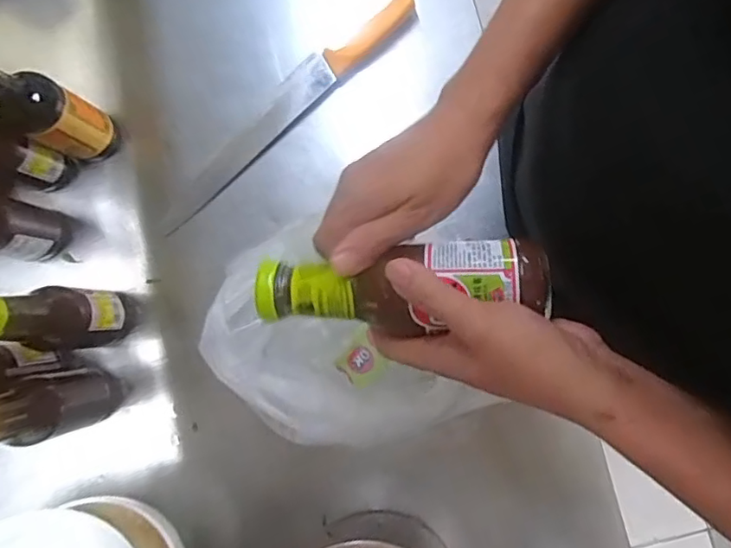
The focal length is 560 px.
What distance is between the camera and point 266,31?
676 millimetres

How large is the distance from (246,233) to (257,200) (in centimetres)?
4.1

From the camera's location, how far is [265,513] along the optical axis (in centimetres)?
65.2

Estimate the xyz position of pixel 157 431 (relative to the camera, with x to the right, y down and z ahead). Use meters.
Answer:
(-0.238, 0.178, 0.720)

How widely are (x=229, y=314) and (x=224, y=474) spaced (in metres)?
0.208

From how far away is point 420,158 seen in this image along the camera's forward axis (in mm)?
351

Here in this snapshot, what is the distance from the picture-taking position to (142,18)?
67.4 cm

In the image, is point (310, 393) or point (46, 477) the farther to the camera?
point (46, 477)

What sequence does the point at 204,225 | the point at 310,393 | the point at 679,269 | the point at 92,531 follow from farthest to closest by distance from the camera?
the point at 204,225
the point at 92,531
the point at 310,393
the point at 679,269

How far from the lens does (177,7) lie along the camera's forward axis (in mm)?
677

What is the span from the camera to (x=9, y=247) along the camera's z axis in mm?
612

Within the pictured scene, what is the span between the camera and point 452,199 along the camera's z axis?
1.142 feet

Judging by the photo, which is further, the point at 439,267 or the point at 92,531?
the point at 92,531

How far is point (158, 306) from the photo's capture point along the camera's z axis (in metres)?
0.659

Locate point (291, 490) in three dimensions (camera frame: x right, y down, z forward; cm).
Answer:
(-7.6, 22.9, 65.9)

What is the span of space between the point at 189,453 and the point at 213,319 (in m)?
0.200

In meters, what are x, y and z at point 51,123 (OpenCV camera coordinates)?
(-0.308, -0.154, 0.576)

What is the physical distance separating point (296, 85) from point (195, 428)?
0.397 meters

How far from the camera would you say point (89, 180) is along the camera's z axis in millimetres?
686

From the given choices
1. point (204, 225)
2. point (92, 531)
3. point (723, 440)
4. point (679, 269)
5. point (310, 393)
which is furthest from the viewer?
point (204, 225)

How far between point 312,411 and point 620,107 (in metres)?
0.337

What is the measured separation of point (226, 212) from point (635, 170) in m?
0.452

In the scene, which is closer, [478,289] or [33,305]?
[478,289]
